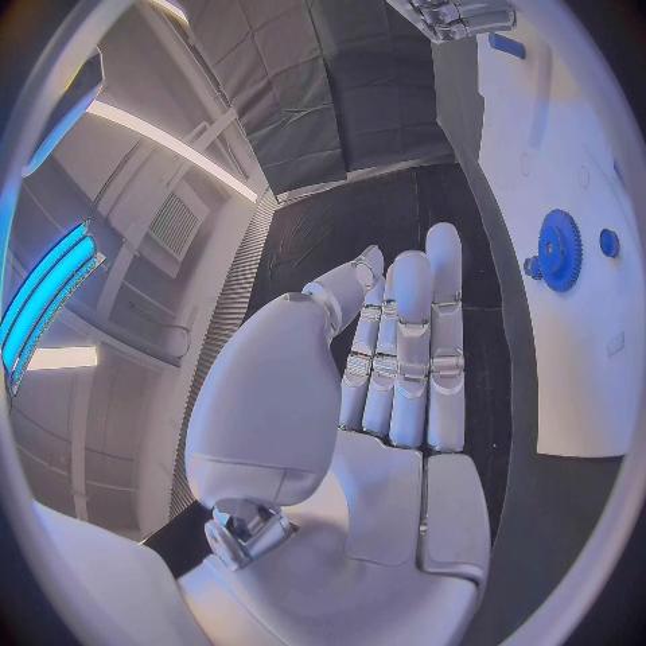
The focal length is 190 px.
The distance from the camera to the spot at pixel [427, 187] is 83 cm.
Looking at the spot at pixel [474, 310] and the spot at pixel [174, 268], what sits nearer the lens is the spot at pixel [474, 310].
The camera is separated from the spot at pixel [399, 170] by 96 cm.
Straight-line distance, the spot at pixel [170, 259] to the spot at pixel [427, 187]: 217 cm.
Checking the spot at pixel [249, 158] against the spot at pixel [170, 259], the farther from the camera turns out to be the spot at pixel [249, 158].
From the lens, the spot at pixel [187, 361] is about 122 cm away.
